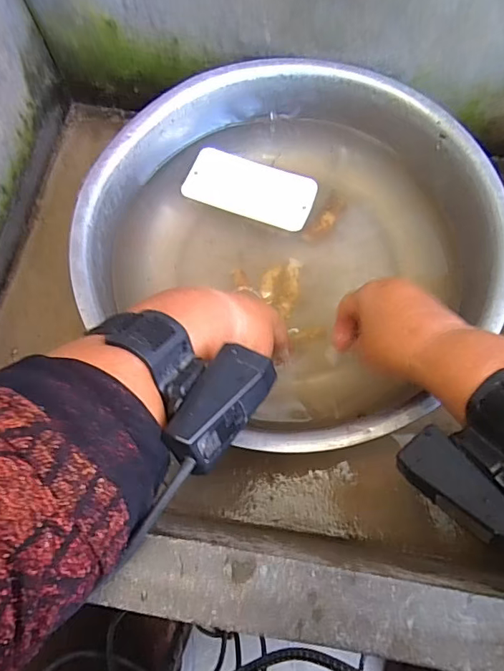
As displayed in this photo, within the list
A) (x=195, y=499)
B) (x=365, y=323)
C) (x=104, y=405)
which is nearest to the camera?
(x=104, y=405)

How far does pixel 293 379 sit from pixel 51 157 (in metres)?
0.392

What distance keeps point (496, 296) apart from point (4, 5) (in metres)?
0.527

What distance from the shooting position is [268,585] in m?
0.236

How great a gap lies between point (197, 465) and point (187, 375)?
49mm

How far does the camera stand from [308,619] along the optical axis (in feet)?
0.765

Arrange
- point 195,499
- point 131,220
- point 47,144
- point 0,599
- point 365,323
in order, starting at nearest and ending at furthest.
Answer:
point 0,599, point 365,323, point 195,499, point 131,220, point 47,144

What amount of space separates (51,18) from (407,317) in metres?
0.476

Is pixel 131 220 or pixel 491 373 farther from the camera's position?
pixel 131 220

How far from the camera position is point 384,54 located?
467 mm

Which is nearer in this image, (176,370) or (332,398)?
(176,370)

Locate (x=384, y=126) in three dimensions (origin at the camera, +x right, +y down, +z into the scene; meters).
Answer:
(0.137, -0.215, 0.495)

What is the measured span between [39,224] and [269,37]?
31.9 centimetres

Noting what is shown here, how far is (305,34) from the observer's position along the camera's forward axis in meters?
0.461

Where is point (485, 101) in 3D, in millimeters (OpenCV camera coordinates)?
(241, -242, 496)

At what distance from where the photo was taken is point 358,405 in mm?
490

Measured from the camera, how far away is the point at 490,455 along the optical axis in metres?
0.266

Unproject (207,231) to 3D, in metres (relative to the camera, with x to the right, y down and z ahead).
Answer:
(-0.049, -0.114, 0.524)

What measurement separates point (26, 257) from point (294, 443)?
376mm

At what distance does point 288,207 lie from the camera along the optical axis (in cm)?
50.0

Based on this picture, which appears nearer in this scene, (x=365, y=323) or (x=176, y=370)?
(x=176, y=370)

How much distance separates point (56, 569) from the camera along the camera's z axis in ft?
0.627

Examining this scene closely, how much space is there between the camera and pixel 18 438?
0.631 ft
